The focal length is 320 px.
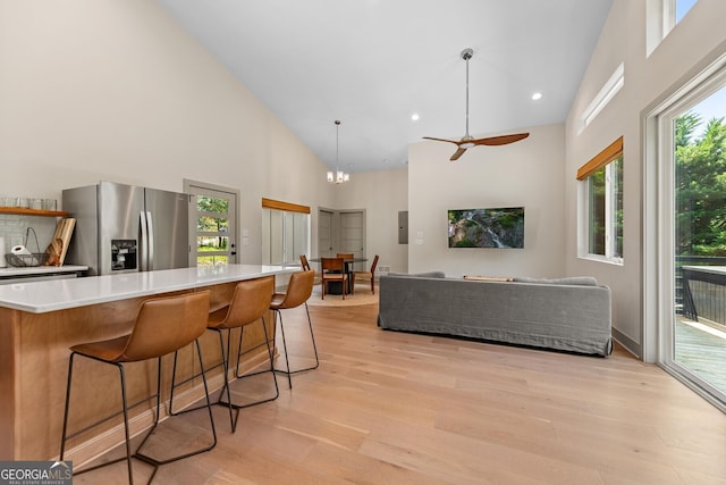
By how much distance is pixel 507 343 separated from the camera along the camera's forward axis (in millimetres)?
3383

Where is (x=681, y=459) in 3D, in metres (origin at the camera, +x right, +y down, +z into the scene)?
(1.59, 1.09, 1.59)

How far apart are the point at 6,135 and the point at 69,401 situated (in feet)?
9.72

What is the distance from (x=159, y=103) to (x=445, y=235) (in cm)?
545

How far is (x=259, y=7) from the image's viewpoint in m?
4.01

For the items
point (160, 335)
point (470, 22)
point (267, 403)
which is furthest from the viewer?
point (470, 22)

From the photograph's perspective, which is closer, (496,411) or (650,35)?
(496,411)

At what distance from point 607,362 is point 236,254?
210 inches

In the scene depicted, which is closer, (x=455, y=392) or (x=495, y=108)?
(x=455, y=392)

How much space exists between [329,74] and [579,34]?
3.42 metres

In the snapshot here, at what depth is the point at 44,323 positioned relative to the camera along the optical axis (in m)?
1.46

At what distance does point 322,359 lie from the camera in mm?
2945

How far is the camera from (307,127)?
22.0 feet

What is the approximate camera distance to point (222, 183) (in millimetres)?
5305

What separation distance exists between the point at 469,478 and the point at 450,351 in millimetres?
1735

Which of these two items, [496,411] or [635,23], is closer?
[496,411]

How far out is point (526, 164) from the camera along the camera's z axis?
6164 millimetres

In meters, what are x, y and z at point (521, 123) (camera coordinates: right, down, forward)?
(2.97, -2.24, 5.96)

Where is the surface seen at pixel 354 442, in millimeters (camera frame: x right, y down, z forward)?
(-47, 1095, 1737)

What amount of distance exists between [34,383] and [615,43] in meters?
5.50

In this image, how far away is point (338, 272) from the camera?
22.9 ft

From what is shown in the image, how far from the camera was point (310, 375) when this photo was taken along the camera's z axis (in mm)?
2596

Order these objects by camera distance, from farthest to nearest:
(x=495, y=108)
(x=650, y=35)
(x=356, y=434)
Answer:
(x=495, y=108) → (x=650, y=35) → (x=356, y=434)
